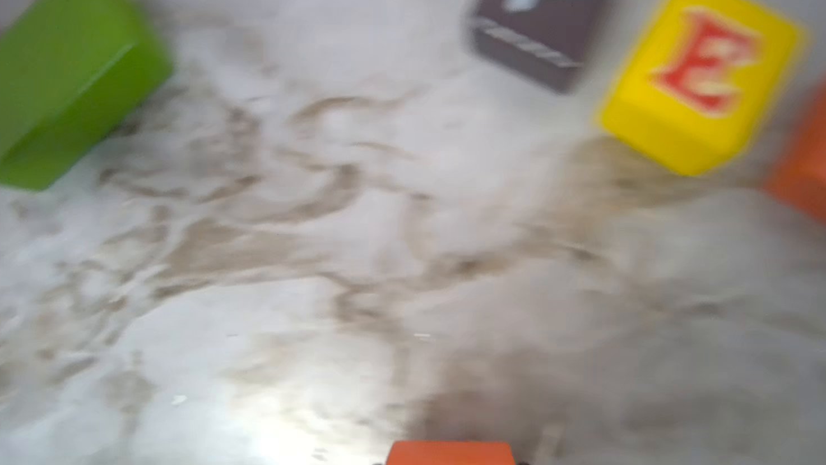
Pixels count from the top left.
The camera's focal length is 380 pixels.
- The block at <718, 53> — depth?
(1) 2.1 cm
(2) 8.1 cm
(3) 4.1 cm
- 2
- Please work out how wide the block at <718, 53> is.
(1) 13.1 cm
(2) 4.9 cm
(3) 3.0 cm
(4) 8.0 cm
- 3
